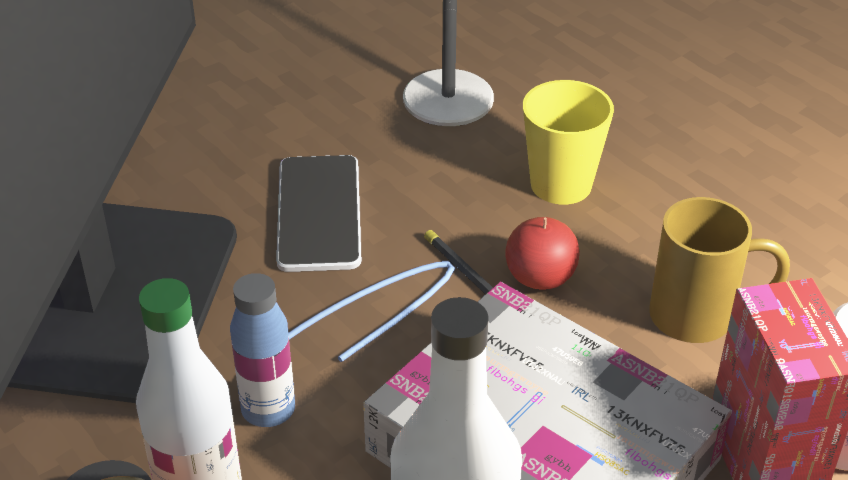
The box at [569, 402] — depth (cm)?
97.6 cm

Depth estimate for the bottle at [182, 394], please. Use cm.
84.1 cm

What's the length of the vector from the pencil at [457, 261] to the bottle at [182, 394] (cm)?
37.3 cm

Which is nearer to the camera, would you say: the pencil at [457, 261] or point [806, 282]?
point [806, 282]

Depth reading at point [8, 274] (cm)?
91.3 cm

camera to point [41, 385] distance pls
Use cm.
105.3 cm

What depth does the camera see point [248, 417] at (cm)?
103.2 cm

